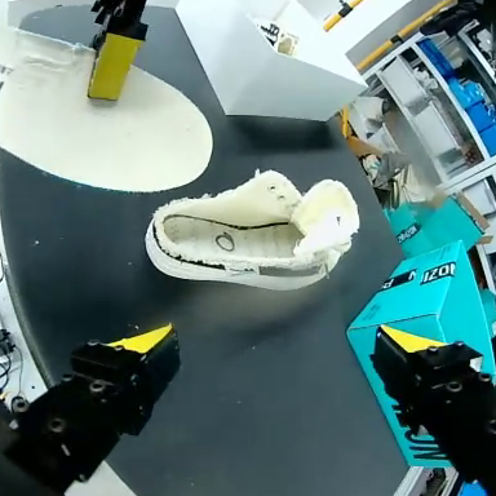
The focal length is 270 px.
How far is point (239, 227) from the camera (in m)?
0.337
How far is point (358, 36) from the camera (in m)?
1.646
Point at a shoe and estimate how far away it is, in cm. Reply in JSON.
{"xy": [252, 233], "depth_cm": 34.8}
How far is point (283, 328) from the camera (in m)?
0.337
